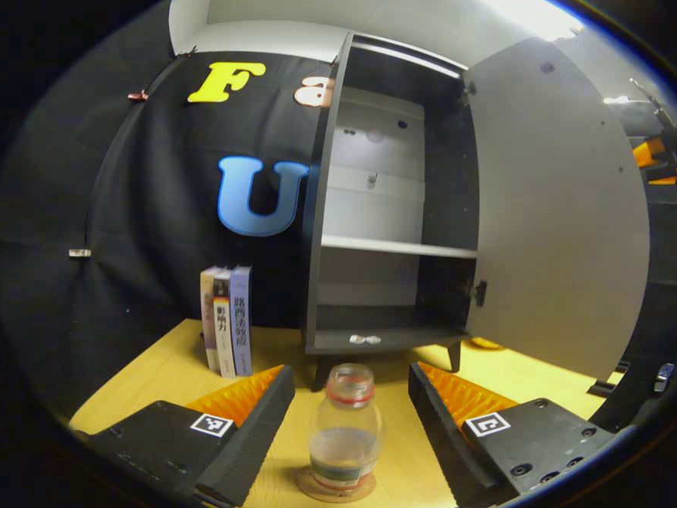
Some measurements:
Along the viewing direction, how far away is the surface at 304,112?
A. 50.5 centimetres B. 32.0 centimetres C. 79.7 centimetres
C. 79.7 centimetres
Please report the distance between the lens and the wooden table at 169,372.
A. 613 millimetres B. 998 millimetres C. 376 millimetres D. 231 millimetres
C. 376 millimetres
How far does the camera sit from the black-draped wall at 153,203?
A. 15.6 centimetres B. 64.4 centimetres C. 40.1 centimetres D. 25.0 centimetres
B. 64.4 centimetres
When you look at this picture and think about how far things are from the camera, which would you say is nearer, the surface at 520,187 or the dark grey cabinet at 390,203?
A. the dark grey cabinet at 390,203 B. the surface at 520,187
B. the surface at 520,187
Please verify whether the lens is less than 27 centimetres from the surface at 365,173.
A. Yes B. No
B. No
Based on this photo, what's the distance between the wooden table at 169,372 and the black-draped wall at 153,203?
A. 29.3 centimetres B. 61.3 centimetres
B. 61.3 centimetres
